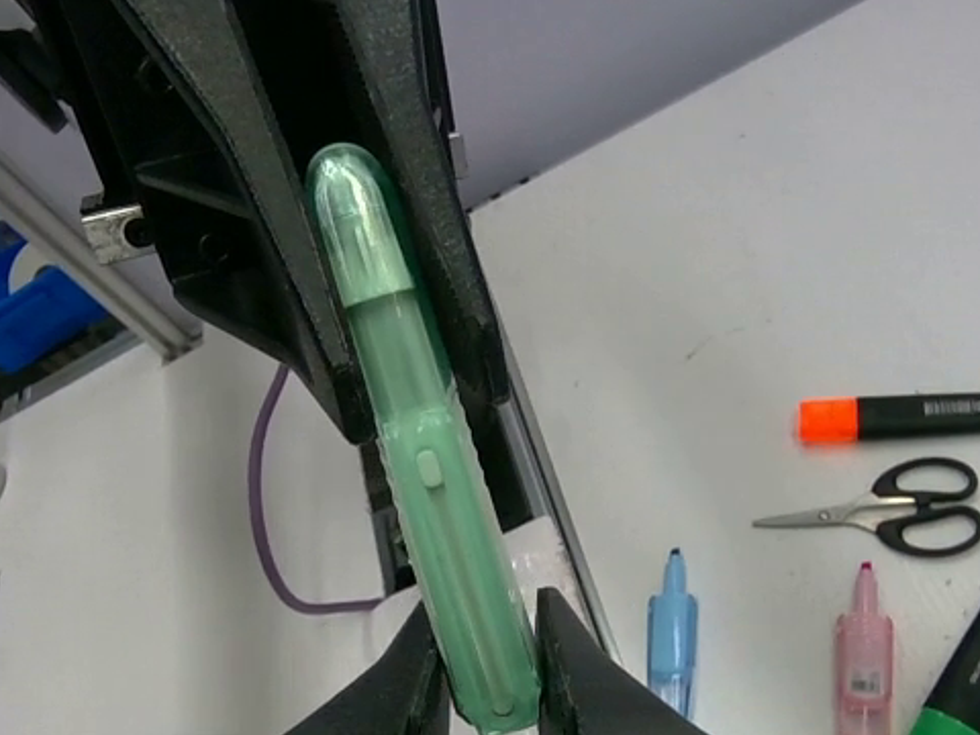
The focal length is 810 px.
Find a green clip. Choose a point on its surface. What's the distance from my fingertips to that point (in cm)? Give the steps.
Where the fingertips would meet: at (496, 587), depth: about 14.9 cm
Green clip: at (397, 356), depth: about 10.3 cm
Forward = object depth - fingertip depth = 10.3 - 14.9 = -4.6 cm
Right of the fingertips: about -1.2 cm
Down from the fingertips: about -3.5 cm
Distance = sqrt(forward^2 + right^2 + down^2) = sqrt((-4.6)^2 + (-1.2)^2 + (-3.5)^2) = 5.9 cm
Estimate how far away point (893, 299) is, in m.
0.502
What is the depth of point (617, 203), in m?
0.649
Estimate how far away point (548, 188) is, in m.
0.693
